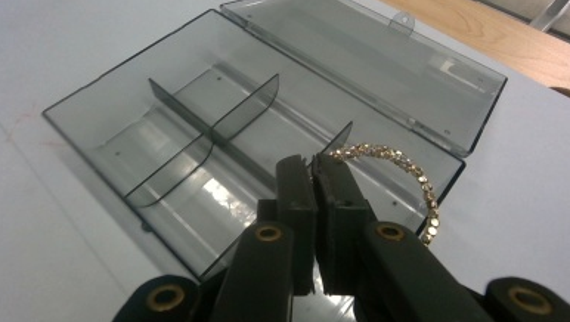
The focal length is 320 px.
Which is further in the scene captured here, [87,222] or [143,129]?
[143,129]

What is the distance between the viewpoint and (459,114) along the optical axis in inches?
8.90

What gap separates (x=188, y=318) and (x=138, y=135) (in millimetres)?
184

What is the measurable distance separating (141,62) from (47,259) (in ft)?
0.403

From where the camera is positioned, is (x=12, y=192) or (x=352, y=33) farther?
(x=352, y=33)

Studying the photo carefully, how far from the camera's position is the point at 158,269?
169mm

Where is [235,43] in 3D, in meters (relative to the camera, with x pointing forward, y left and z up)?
(0.249, 0.039, 0.091)

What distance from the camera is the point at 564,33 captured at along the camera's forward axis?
139.6 cm

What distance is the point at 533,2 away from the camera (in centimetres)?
135.0

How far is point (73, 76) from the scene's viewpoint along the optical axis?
0.785 ft

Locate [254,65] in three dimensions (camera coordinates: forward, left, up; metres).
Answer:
(0.245, 0.023, 0.073)

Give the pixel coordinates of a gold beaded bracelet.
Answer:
[411,172]

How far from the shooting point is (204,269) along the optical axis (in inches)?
6.65

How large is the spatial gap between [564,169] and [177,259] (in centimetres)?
24.5

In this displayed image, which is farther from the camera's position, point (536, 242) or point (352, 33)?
point (352, 33)

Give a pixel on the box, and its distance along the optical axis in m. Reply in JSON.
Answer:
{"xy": [115, 126], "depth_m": 0.208}

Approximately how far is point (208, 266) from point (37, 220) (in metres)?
0.104

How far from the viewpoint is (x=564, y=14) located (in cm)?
135.0

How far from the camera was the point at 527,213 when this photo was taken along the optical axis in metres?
0.191
